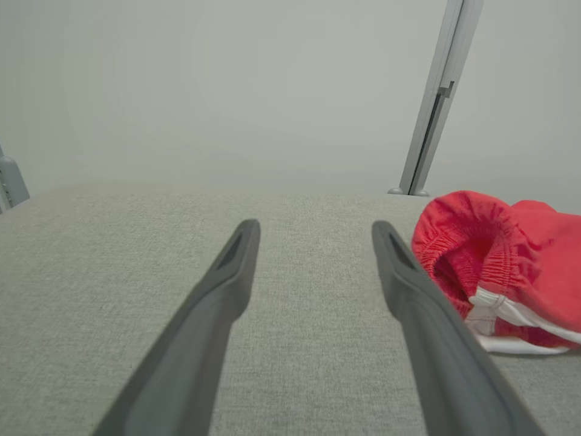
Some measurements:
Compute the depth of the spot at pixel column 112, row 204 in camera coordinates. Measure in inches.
The camera is 14.8 inches from the spot at pixel column 112, row 204.

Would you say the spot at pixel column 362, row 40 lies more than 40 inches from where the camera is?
nope

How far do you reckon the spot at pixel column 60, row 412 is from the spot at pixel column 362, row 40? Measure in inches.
My estimate is 26.5 inches.

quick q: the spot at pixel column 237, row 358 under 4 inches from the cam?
nope

